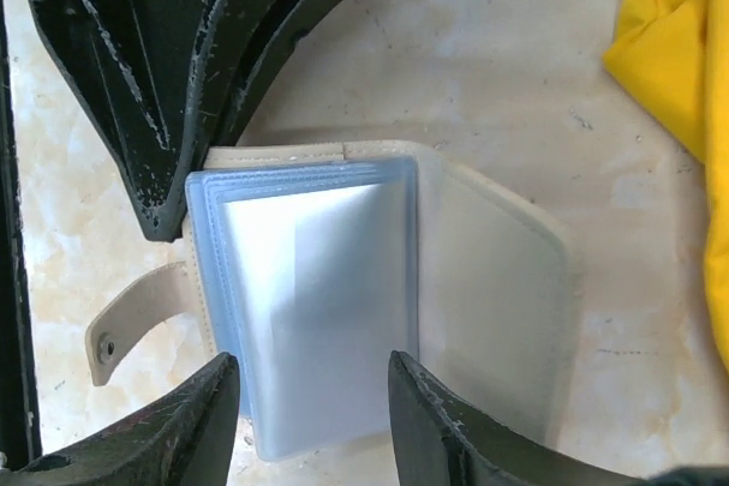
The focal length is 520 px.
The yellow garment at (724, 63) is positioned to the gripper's right.
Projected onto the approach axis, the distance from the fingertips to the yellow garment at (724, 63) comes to 0.07m.
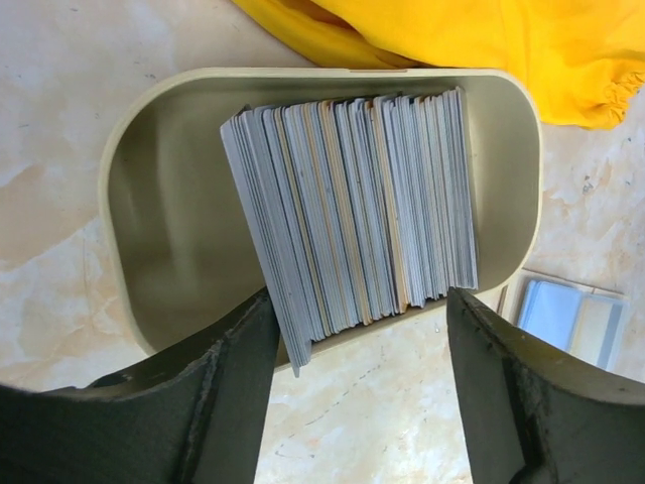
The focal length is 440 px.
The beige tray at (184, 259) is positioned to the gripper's left.
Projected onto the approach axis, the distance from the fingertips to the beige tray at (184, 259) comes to 0.02m.
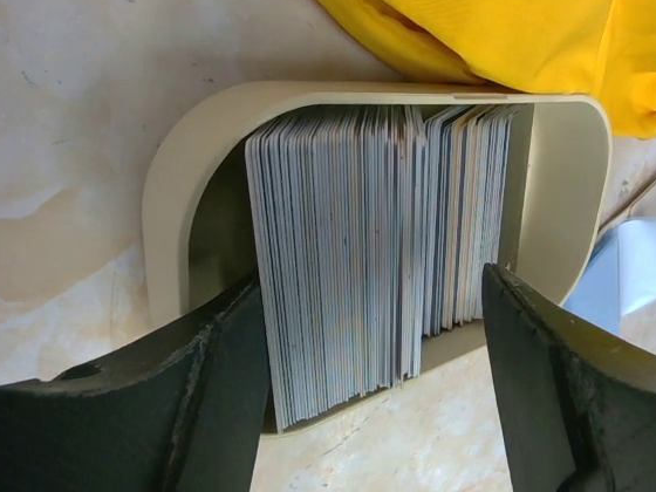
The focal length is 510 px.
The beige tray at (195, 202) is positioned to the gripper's left.
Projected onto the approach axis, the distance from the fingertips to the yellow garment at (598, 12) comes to 0.07m.
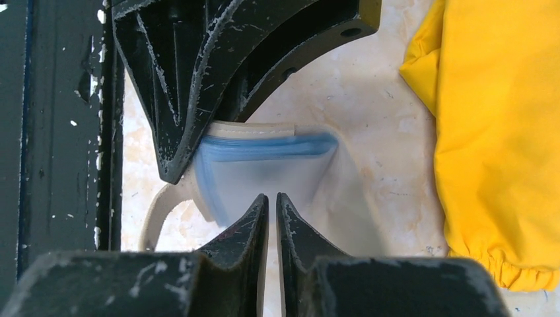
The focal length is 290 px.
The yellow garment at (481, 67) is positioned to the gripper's right.
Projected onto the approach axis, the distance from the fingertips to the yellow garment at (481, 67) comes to 0.10m.
